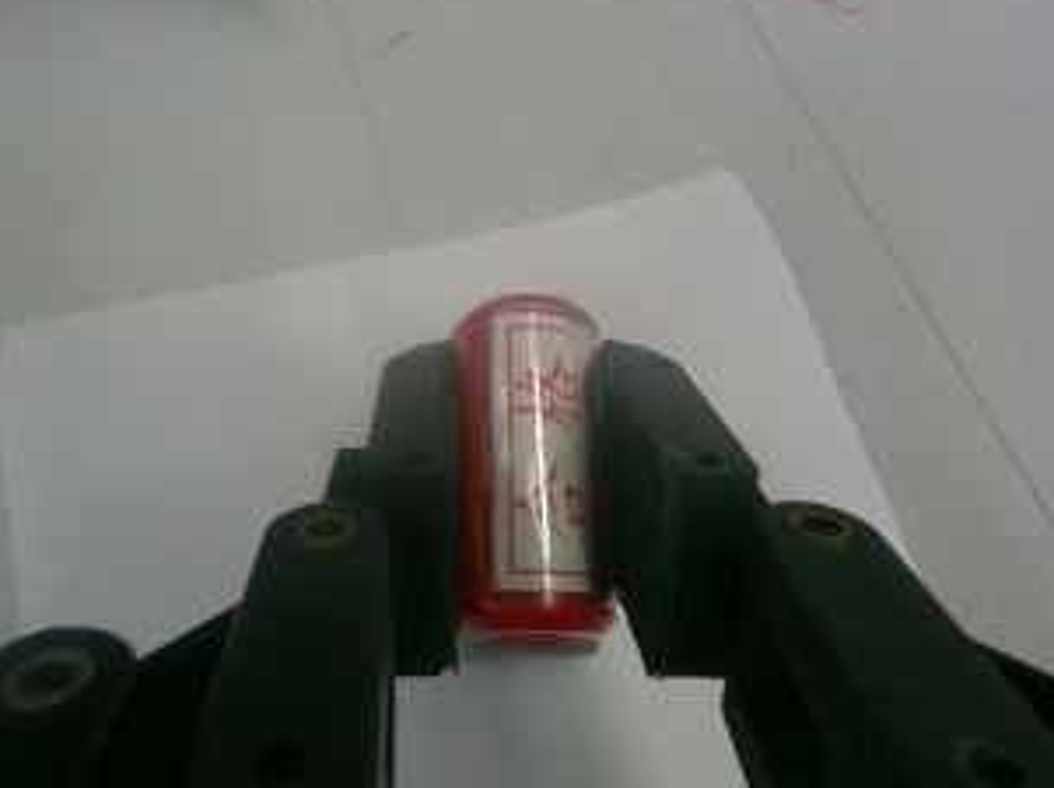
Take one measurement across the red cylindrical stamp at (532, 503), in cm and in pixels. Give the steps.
Actual span ≈ 4.6 cm
Edges: (524, 295), (538, 648)
Span in pixels = √((538 - 524)² + (648 - 295)²) = 353 px
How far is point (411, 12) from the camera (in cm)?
17.6
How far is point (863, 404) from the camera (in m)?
0.139
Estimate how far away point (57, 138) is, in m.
0.163
